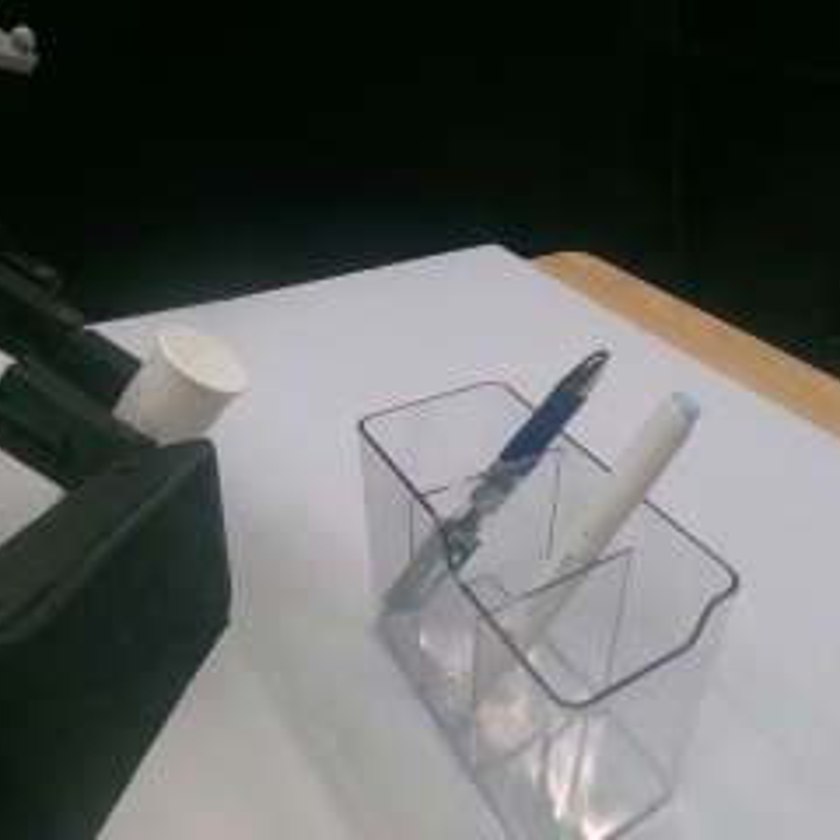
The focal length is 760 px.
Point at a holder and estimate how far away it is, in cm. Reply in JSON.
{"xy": [565, 726], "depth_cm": 19.1}
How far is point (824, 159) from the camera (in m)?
1.513
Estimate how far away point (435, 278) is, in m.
0.633
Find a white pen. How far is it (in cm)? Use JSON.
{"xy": [530, 617], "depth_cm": 23.5}
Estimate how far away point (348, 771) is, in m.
0.262
